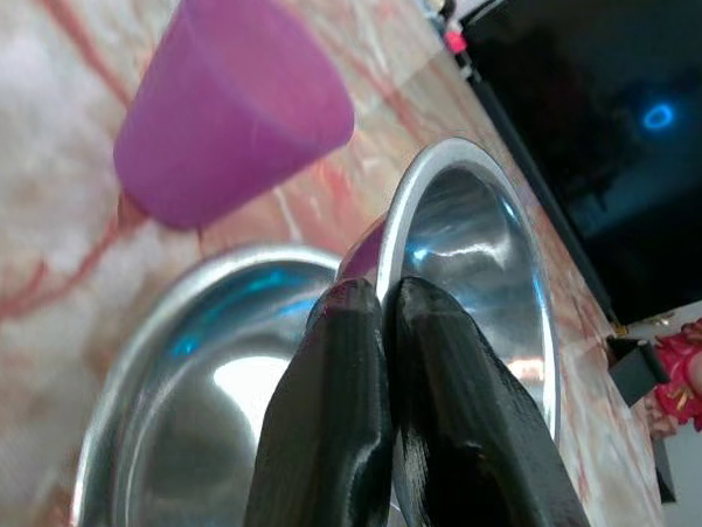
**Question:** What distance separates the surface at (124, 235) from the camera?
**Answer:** Approx. 0.18 m.

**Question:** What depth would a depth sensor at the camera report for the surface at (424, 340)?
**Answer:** Approx. 0.07 m.

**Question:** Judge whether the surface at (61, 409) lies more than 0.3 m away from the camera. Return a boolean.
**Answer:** False

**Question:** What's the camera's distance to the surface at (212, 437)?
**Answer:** Approx. 0.16 m.

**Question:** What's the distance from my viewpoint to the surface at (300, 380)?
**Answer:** Approx. 0.07 m.

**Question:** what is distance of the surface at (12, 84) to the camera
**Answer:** Approx. 0.18 m.

